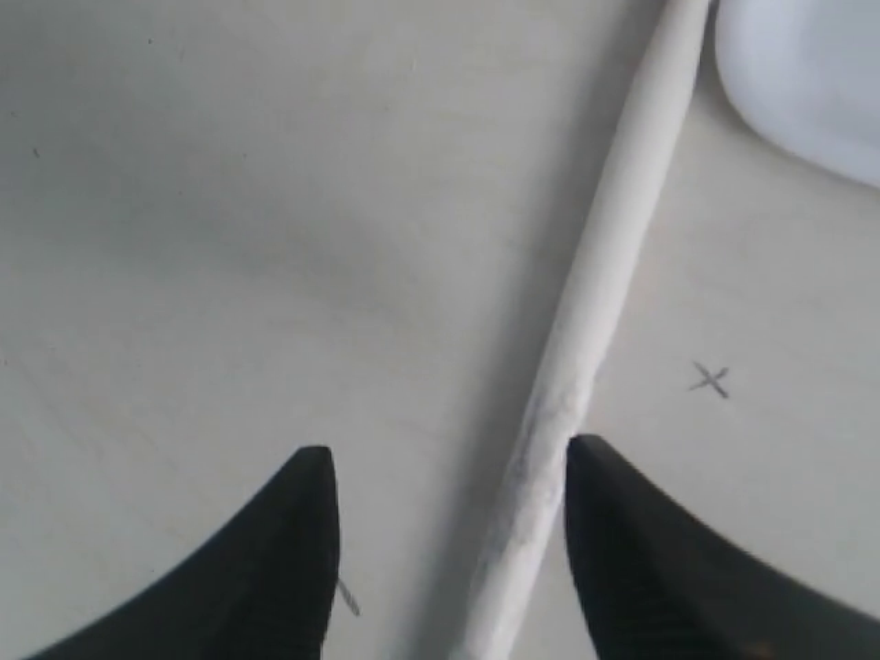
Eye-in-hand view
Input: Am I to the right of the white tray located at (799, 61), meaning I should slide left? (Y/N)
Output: N
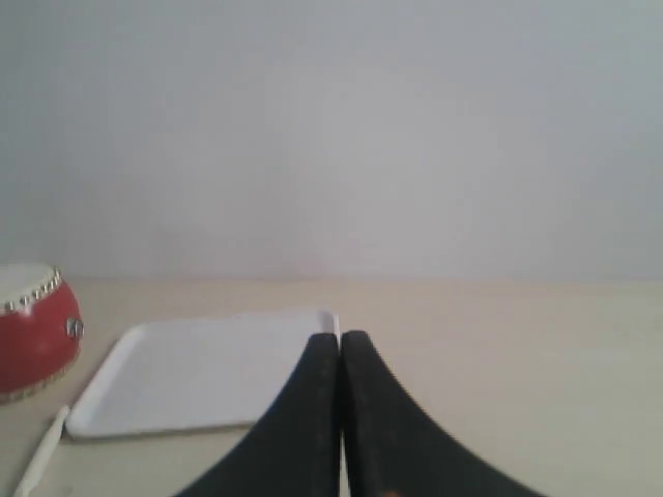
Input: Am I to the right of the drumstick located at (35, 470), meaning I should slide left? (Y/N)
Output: Y
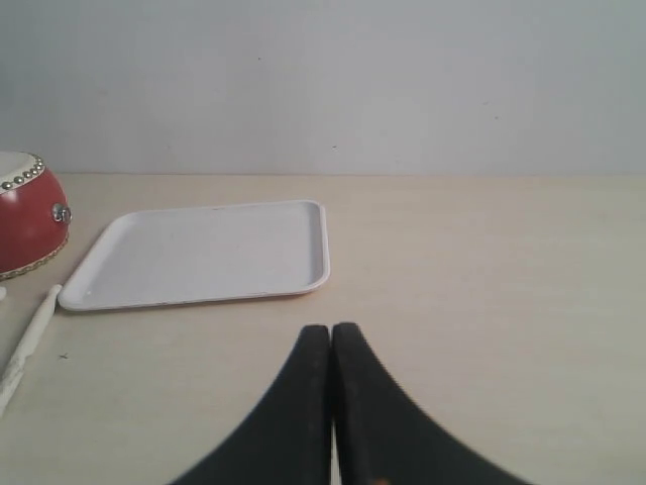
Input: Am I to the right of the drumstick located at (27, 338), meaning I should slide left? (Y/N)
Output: Y
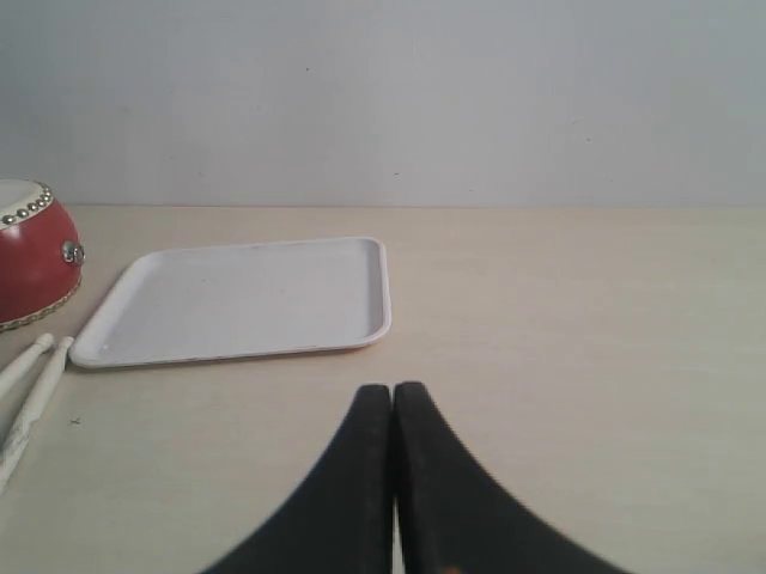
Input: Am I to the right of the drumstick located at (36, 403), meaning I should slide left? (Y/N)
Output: Y
